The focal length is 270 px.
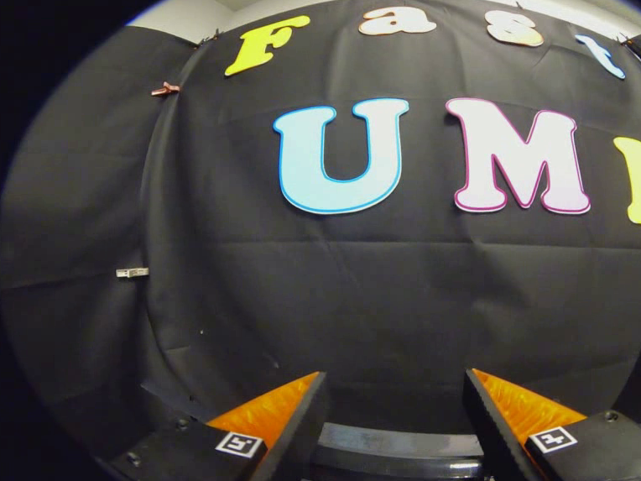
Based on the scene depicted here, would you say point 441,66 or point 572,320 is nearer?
point 572,320

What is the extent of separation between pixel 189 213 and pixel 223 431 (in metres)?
0.752

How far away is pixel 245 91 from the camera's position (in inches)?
27.50

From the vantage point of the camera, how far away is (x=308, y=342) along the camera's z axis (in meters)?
0.603

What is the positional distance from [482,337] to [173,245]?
0.860m

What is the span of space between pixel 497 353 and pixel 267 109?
907 mm

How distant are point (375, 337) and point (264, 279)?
29.6 cm

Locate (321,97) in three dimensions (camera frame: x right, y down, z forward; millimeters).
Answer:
(-25, -416, 619)

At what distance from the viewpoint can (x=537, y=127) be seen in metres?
0.453

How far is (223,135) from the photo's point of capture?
702 mm

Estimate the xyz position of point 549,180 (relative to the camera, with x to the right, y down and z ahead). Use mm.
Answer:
(495, -177, 445)

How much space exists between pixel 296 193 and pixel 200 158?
361mm

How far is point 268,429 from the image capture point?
0.084m

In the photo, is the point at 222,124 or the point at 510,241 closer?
the point at 510,241

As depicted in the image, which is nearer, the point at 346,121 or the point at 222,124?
the point at 346,121

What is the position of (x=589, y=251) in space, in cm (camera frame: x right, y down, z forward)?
(60.4, 1.0, 40.5)

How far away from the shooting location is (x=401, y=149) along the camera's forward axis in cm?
55.3

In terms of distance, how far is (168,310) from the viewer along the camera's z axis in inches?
29.21

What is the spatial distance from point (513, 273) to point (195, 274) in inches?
31.48

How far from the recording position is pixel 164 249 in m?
0.742

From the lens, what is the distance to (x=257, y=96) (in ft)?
2.236
